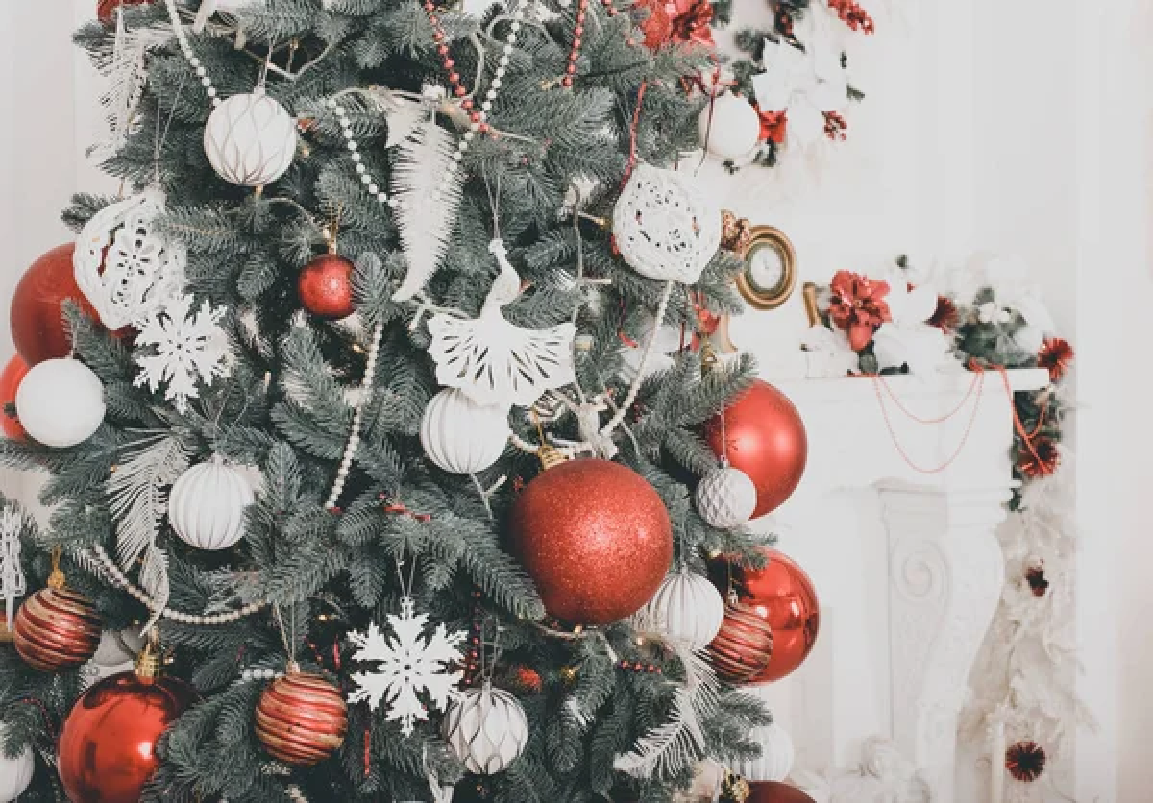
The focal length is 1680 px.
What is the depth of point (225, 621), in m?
1.59
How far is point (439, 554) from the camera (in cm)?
151.2
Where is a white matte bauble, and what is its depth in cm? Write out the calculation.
Location: (665, 225)
Endpoints: (637, 166), (694, 283)
Size in pixels = √((694 - 637)² + (283 - 166)²) = 130 px
Real size ≈ 12.9 cm
Distance = focal length × real size / size in pixels = 1680 × 12.9 / 130 = 166.7 cm
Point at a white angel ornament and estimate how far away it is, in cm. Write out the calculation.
Location: (500, 348)
Endpoints: (433, 316), (571, 383)
Size in pixels = √((571 - 433)² + (383 - 316)²) = 153 px
Real size ≈ 14.0 cm
Distance = focal length × real size / size in pixels = 1680 × 14.0 / 153 = 153.7 cm
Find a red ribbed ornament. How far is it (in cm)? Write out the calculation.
Location: (302, 719)
Endpoints: (283, 761), (321, 677)
Size in pixels = √((321 - 283)² + (761 - 677)²) = 92 px
Real size ≈ 8.4 cm
Distance = focal length × real size / size in pixels = 1680 × 8.4 / 92 = 153.4 cm
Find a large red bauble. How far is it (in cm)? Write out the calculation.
Location: (592, 540)
Endpoints: (556, 465), (629, 615)
Size in pixels = √((629 - 556)² + (615 - 465)²) = 167 px
Real size ≈ 15.2 cm
Distance = focal length × real size / size in pixels = 1680 × 15.2 / 167 = 152.9 cm
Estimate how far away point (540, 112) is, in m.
1.59
